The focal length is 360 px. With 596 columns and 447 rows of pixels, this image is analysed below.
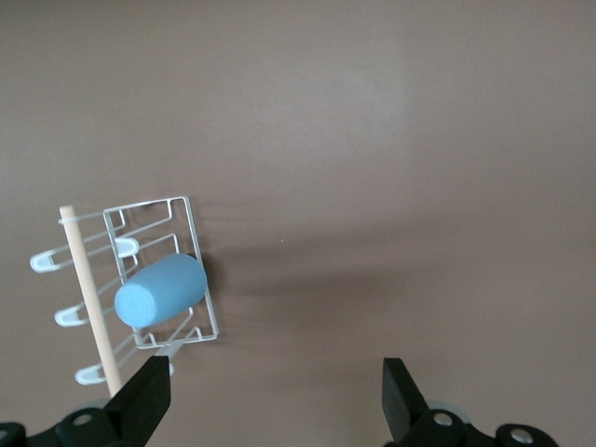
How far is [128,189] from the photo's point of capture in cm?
53.8

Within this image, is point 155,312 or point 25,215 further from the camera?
point 25,215

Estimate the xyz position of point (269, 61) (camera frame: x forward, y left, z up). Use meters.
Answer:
(0.489, 0.043, 0.225)

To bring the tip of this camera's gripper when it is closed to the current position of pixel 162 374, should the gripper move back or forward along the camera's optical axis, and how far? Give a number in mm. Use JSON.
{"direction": "back", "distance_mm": 20}

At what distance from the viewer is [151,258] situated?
55.4 centimetres

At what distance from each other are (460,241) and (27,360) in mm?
728

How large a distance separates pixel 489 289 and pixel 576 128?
245 mm

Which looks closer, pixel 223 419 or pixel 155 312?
pixel 155 312

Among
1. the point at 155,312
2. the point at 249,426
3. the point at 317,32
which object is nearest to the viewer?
the point at 155,312

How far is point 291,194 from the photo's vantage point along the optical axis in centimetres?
52.0

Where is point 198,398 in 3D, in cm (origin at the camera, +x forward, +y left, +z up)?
(59.5, 16.9, -28.3)

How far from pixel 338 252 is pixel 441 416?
428 mm

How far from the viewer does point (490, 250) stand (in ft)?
1.684

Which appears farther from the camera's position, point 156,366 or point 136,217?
point 136,217

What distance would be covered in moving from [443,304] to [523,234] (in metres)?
0.150

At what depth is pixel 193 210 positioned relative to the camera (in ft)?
1.759

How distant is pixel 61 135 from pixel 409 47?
0.510 metres

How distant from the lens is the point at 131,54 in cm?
50.1

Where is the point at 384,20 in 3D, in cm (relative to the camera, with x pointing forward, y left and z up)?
(46.8, -10.9, 27.1)

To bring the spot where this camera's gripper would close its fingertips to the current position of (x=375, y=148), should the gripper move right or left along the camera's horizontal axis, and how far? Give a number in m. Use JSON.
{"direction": "right", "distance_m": 0.114}

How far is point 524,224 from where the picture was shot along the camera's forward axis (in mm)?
503

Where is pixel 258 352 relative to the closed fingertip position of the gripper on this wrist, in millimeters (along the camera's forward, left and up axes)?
(407, 57, -136)

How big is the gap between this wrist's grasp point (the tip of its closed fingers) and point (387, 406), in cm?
5.1

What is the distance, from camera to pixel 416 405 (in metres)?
0.114

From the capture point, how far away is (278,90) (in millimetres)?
495

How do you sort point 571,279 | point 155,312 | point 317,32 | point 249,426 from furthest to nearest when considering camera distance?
point 249,426, point 571,279, point 317,32, point 155,312

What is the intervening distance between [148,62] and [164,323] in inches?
15.35
